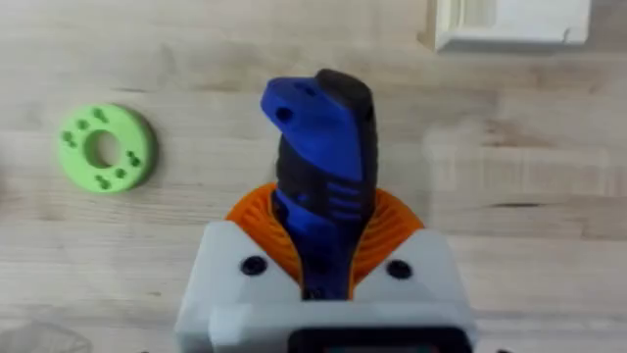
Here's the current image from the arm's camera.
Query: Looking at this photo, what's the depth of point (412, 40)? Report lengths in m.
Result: 0.35
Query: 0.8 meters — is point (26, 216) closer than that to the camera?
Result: Yes.
